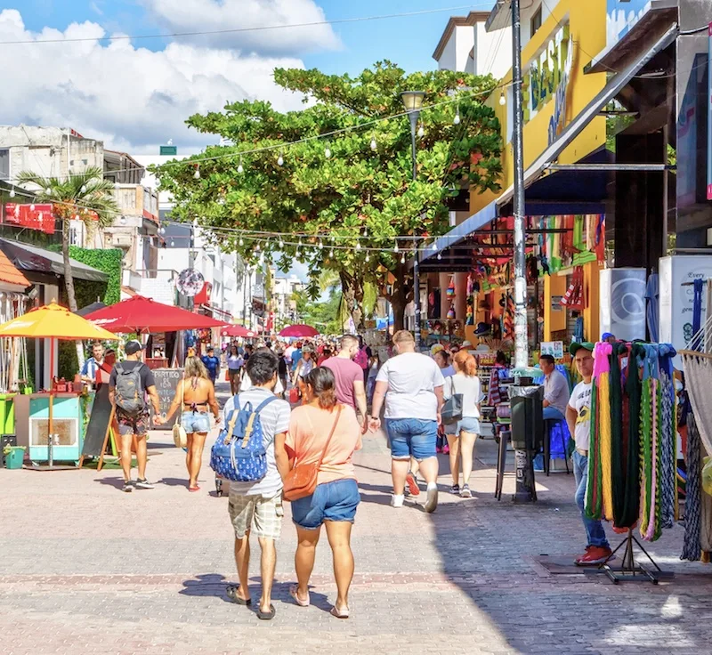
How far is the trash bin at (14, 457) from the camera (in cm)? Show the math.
Endpoints: (14, 446), (14, 469)
Real span ≈ 32.3 cm
Span in pixels = 469 − 446 = 23 px
Focal length ≈ 1140 px
Distance = focal length × real span / span in pixels = 1140 × 32.3 / 23 = 1601.0 cm
